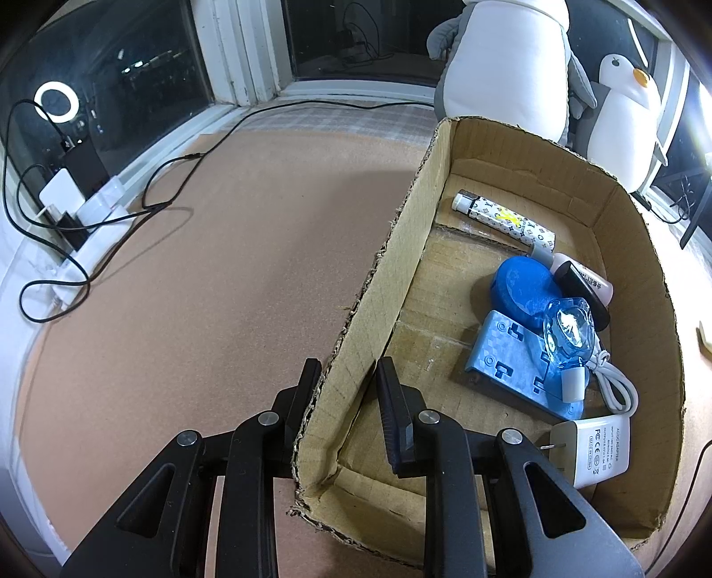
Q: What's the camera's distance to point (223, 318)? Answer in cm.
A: 15.8 cm
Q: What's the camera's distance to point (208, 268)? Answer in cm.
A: 18.2 cm
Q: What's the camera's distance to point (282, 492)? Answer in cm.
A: 10.3 cm
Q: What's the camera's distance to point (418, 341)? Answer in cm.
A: 13.8 cm
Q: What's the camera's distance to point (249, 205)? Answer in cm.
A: 21.7 cm
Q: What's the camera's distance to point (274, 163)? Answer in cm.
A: 25.3 cm
